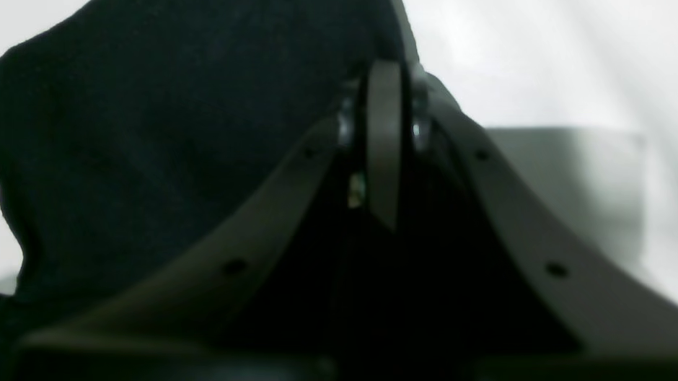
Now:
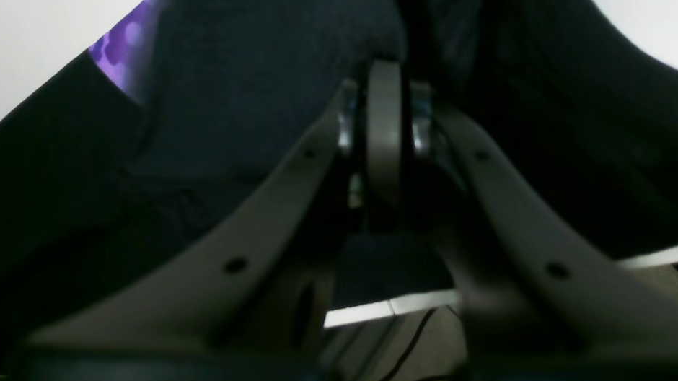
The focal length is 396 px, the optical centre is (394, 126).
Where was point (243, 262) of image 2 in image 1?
on the gripper
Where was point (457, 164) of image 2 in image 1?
on the gripper
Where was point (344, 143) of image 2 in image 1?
on the gripper
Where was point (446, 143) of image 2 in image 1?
on the gripper
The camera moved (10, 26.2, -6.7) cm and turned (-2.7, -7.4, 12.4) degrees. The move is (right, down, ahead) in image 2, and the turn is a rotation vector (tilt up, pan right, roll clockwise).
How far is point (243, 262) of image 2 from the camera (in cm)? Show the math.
Match in image 1: it moves with the camera, so can't triangulate
Depth ≈ 6.1 cm
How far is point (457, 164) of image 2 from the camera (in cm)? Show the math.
Match in image 1: it moves with the camera, so can't triangulate
Depth ≈ 8.4 cm
